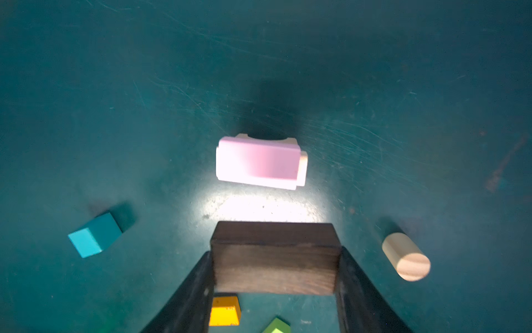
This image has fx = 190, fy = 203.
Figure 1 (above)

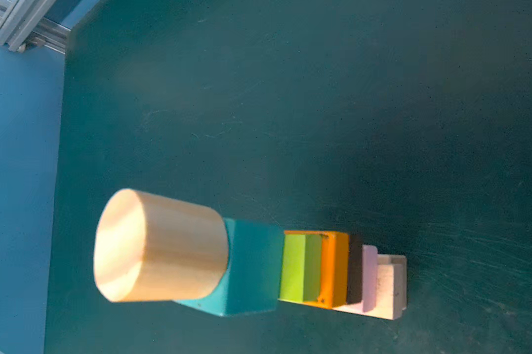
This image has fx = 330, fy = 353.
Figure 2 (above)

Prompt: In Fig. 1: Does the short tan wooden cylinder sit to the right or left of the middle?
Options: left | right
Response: right

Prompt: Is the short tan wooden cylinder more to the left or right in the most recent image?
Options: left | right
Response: left

